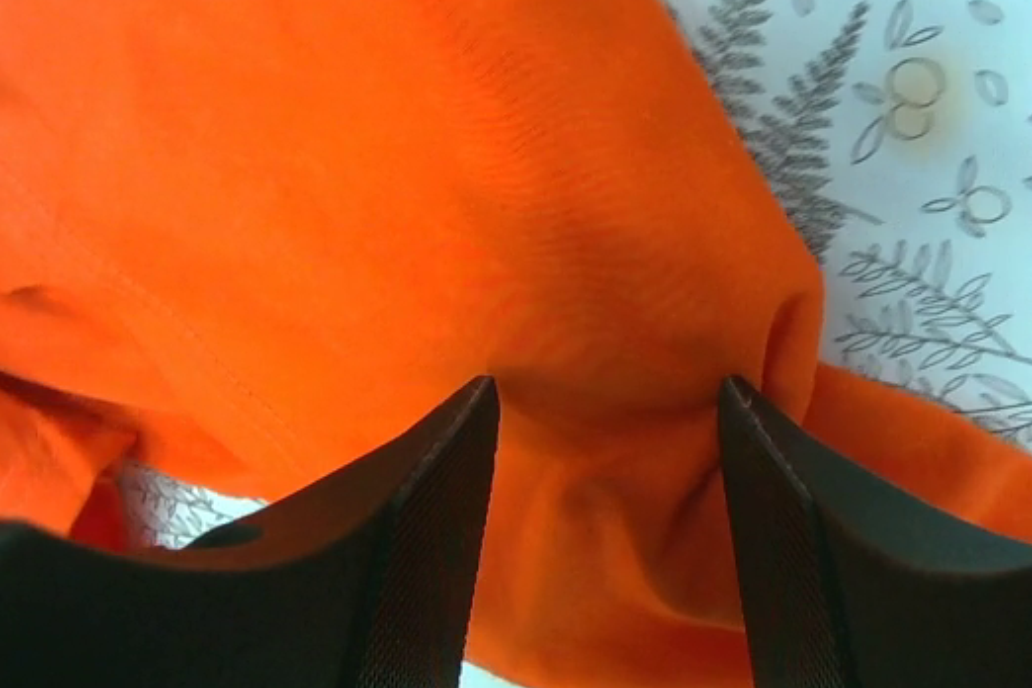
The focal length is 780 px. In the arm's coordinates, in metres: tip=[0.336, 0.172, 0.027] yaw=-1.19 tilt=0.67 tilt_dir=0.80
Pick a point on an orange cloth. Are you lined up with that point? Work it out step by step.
Orange cloth: pixel (350, 133)
Spot straight below the gripper: (615, 384)
Offset right in the picture ~ -0.060 m
Offset up in the picture ~ 0.048 m
Picture right, in the arm's axes = (cos(yaw), sin(yaw)) = (cos(-1.19), sin(-1.19)) = (0.372, -0.928)
Picture up, in the arm's axes = (-sin(yaw), cos(yaw)) = (0.928, 0.372)
Move = offset right * picture right + offset up * picture up = -0.060 * (0.372, -0.928) + 0.048 * (0.928, 0.372) = (0.022, 0.074) m
New position = tip + move = (0.336, 0.172) + (0.022, 0.074) = (0.358, 0.246) m
Length of the move = sqrt(0.022**2 + 0.074**2) = 0.077 m
Lined up (within 0.02 m)? 0.077 >= 0.02, so no
